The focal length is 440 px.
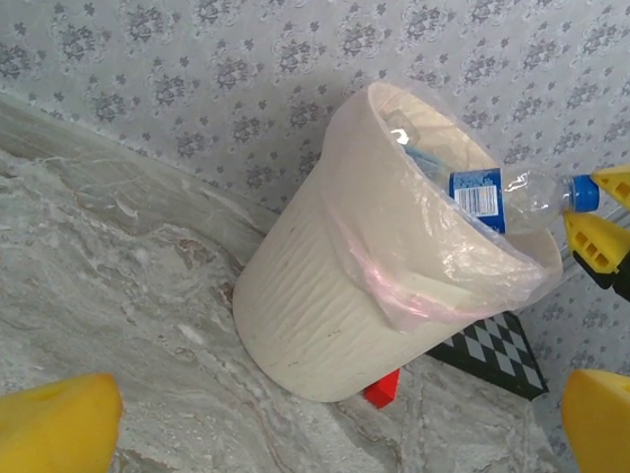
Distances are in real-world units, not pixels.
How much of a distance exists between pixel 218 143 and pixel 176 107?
7.9cm

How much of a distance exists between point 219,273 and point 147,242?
9.5 centimetres

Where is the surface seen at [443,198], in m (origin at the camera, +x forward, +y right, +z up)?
(0.329, 0.097, 0.028)

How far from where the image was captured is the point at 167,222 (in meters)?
0.576

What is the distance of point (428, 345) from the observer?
451 millimetres

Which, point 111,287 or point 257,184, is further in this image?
point 257,184

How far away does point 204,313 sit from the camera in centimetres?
51.6

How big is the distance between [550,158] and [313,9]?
0.481 m

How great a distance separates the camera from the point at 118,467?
1.199 feet

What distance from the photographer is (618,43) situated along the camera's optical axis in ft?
2.002

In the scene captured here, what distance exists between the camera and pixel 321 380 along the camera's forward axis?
48.8 cm

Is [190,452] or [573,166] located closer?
[190,452]

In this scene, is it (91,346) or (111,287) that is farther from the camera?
(111,287)

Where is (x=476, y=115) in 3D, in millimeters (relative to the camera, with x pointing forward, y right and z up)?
(671, 251, 188)

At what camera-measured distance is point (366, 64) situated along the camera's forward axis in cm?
60.0

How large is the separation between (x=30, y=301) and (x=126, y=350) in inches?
3.77

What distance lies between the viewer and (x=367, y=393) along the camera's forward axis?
574 mm

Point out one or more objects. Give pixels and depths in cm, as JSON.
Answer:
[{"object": "bin", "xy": [316, 310], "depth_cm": 43.6}]
